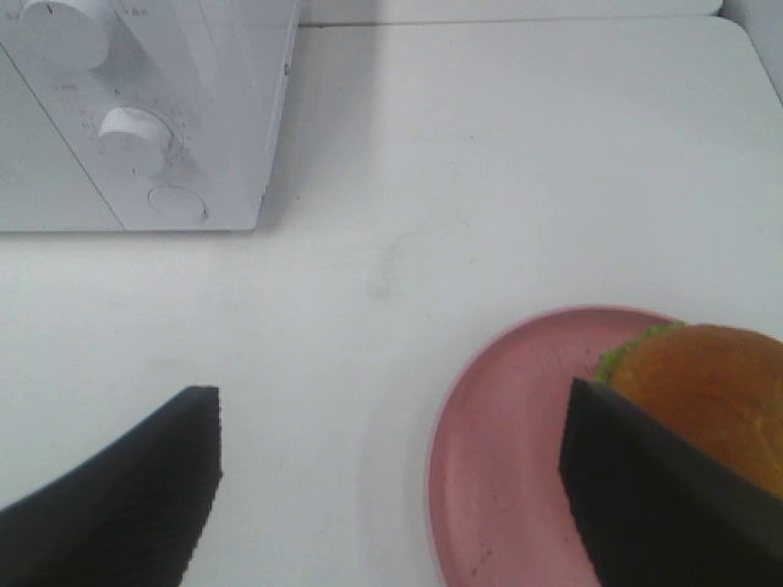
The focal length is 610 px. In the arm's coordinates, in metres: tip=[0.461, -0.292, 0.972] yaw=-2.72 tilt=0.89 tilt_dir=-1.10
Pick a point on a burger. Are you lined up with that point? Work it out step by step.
Burger: at (710, 391)
Going straight down, the gripper lands at: (403, 553)
Error right in the image ~ 0.131 m
Error up in the image ~ 0.052 m
Image right, in the arm's axes = (cos(yaw), sin(yaw)) = (cos(-2.72), sin(-2.72)) = (-0.912, -0.409)
Image up, in the arm's axes = (-sin(yaw), cos(yaw)) = (0.409, -0.912)
Move = error right * image right + error up * image up = 0.131 * (-0.912, -0.409) + 0.052 * (0.409, -0.912) = (-0.098, -0.101) m
New position = tip + move = (0.461, -0.292) + (-0.098, -0.101) = (0.363, -0.393) m
Length of the move = sqrt((-0.098)**2 + (-0.101)**2) = 0.141 m
Lined up (within 0.02 m)? 0.141 >= 0.02, so no
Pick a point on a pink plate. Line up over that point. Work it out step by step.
Pink plate: at (514, 477)
Going straight down, the gripper lands at: (403, 553)
Error right in the image ~ 0.062 m
Error up in the image ~ 0.037 m
Image right, in the arm's axes = (cos(yaw), sin(yaw)) = (cos(-2.72), sin(-2.72)) = (-0.912, -0.409)
Image up, in the arm's axes = (-sin(yaw), cos(yaw)) = (0.409, -0.912)
Move = error right * image right + error up * image up = 0.062 * (-0.912, -0.409) + 0.037 * (0.409, -0.912) = (-0.041, -0.059) m
New position = tip + move = (0.461, -0.292) + (-0.041, -0.059) = (0.420, -0.351) m
Length of the move = sqrt((-0.041)**2 + (-0.059)**2) = 0.072 m
Lined up before moving (within 0.02 m)? 0.072 >= 0.02, so no
